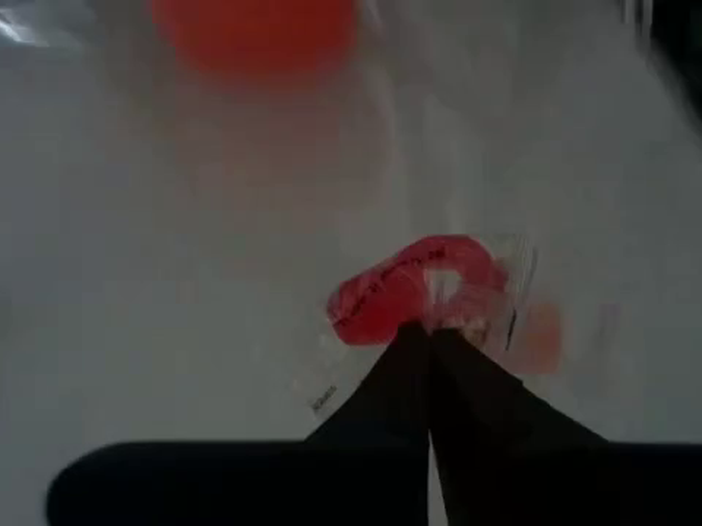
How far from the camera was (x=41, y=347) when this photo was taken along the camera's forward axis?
0.176m

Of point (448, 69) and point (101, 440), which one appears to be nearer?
point (101, 440)

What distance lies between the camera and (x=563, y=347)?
16.2 centimetres

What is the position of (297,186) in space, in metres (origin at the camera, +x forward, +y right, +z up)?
(0.209, -0.023, 0.033)

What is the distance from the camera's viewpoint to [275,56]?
252 millimetres

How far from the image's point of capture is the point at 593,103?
22.7 centimetres

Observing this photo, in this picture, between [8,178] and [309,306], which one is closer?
[309,306]

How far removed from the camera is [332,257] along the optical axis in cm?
18.8

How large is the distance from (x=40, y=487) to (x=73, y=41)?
23.6 centimetres

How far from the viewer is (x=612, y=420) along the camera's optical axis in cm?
14.7

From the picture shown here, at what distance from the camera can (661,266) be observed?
0.176 m

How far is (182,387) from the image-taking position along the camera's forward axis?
164 millimetres

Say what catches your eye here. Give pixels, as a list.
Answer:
- red packet (408, 297)

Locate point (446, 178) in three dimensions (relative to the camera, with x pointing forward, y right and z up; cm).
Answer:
(20.6, 4.2, 3.7)

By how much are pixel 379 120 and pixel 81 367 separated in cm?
16.1

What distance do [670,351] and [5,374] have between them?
23.2cm

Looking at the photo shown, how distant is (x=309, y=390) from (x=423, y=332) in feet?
0.239

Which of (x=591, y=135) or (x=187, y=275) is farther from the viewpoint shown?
(x=591, y=135)
